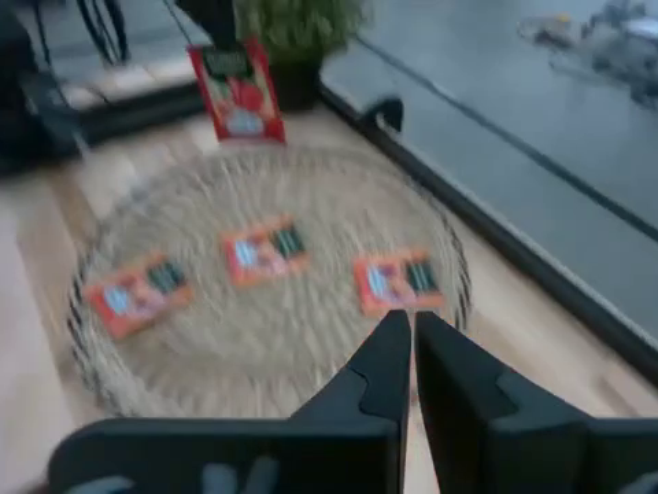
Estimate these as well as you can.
Prompt: farther from camera: the spot at pixel <427, 133> than the spot at pixel <432, 47>? True or false?
Response: False.

Prompt: What's the spatial distance between the spot at pixel <413, 205> and the spot at pixel <432, 47>?
Response: 275.0 centimetres.

Prompt: How far do you reckon the spot at pixel <427, 133> is from the spot at pixel <257, 328>?
Response: 200.0 centimetres.

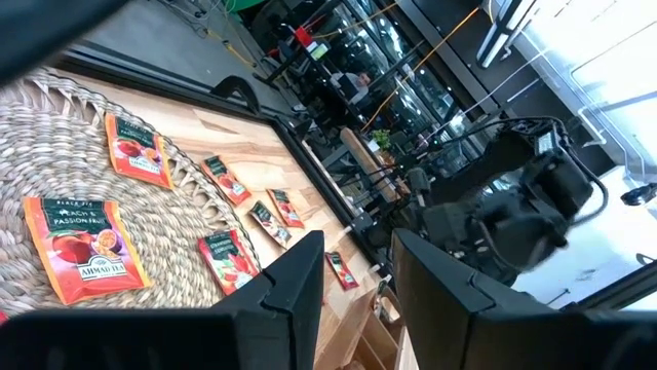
Prompt: farther from camera: the spot at pixel <169, 239> than the spot at pixel <616, 220>? True or false?
Response: False.

Prompt: What's the spatial distance between the spot at pixel <169, 239> and the spot at pixel <623, 31>?
Response: 379.0 centimetres.

Prompt: How far do you reckon the spot at pixel <616, 220> is from the spot at pixel <265, 65>?
Response: 398.8 centimetres.

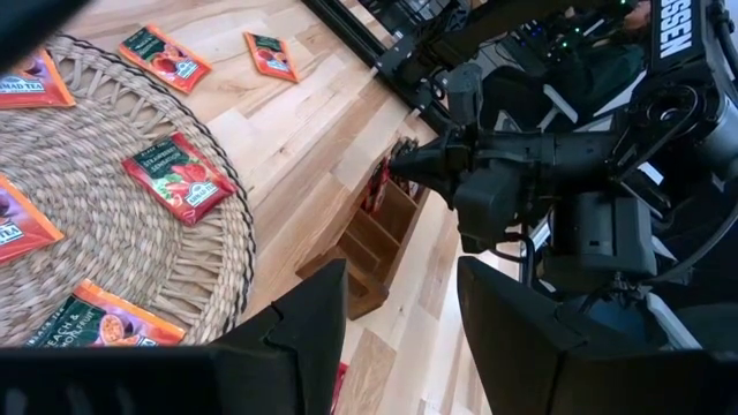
Prompt: farther from camera: the spot at pixel <266, 50> than the spot at pixel <332, 338>? True or false?
Response: True.

Prompt: What's the spatial distance between the spot at pixel <266, 50> and the spot at pixel <182, 190>?
Response: 27.8 centimetres.

Prompt: How far do you reckon the spot at pixel <230, 20> is from the spot at pixel <453, 111>?
Response: 37.0 centimetres.

